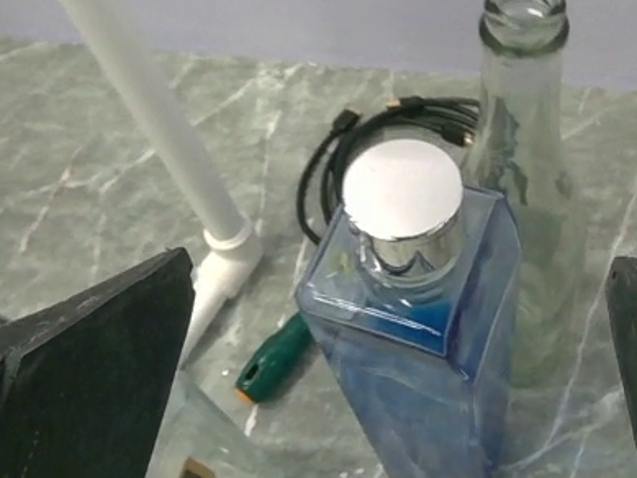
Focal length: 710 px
Between the blue square bottle at (x=421, y=349) and the green screwdriver at (x=274, y=357), what's closest to the camera? blue square bottle
Between the point at (x=496, y=174) and the point at (x=343, y=121), what's closest to the camera? point at (x=496, y=174)
Between the point at (x=243, y=43) and the point at (x=623, y=156), what's closest to the camera? point at (x=623, y=156)
Between the point at (x=238, y=218) and the point at (x=59, y=396), what's closest to the camera? point at (x=59, y=396)
